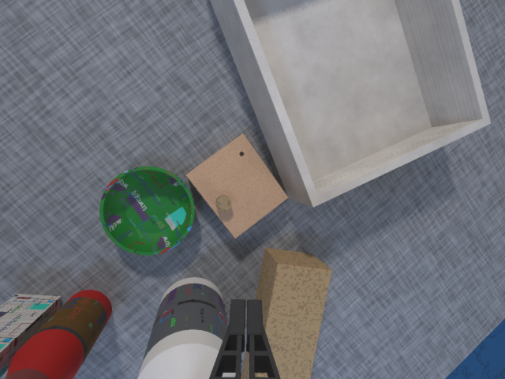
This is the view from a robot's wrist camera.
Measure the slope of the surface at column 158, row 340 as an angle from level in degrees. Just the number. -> 90
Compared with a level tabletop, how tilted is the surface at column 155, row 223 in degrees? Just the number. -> 0
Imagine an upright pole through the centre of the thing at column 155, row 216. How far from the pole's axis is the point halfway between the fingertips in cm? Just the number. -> 7.6
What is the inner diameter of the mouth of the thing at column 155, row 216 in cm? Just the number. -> 7.6
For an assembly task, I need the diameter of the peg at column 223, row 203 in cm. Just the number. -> 1.4
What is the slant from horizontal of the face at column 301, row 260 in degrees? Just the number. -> 90
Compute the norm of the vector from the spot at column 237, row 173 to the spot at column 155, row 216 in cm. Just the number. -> 9.4
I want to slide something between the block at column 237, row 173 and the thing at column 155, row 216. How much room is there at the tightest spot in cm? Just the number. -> 0.6
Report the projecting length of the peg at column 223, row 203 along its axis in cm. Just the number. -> 1.0
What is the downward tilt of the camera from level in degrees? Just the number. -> 78
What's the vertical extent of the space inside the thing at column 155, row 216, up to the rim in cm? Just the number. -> 2.3
